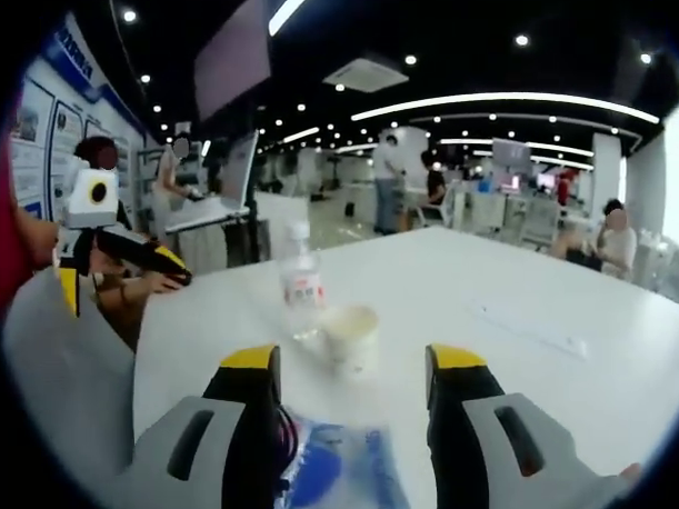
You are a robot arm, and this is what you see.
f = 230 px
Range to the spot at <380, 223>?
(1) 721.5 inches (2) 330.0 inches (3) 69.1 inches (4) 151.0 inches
4
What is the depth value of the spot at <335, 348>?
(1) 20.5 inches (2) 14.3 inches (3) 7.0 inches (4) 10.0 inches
4
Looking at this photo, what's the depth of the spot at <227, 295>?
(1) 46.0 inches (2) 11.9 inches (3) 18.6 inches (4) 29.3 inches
3
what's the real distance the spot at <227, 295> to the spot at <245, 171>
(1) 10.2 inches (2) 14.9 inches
2
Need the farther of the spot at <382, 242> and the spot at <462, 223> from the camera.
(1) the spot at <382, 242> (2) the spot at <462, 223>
2
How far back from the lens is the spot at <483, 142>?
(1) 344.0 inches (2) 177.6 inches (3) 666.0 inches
2
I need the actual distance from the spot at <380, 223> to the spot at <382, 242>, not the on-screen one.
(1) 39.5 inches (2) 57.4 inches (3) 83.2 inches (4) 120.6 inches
4
